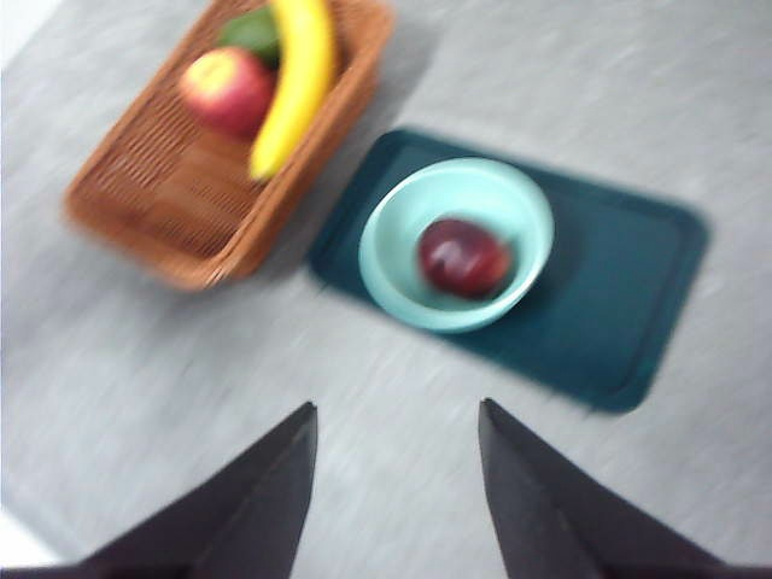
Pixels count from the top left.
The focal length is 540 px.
- If the tray at (588, 332) must end up exactly halfway across the photo, which way does it travel, left or right?
- left
- Which half of the picture would contain the part of the basket at (164, 192), right or left, after a flip that keeps the top and bottom edges where they are?
- right
